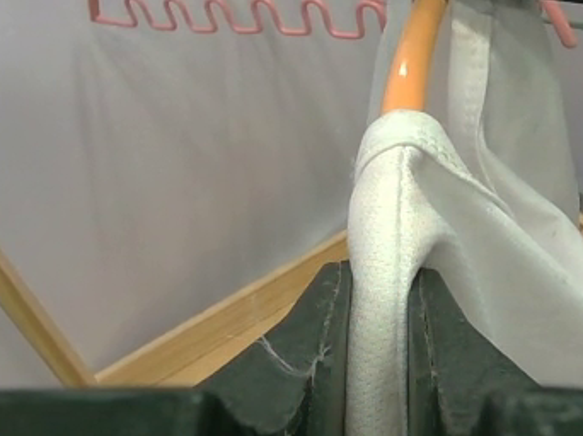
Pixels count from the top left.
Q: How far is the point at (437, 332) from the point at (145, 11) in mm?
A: 645
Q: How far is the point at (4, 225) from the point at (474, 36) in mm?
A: 583
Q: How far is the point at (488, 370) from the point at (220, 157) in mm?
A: 742
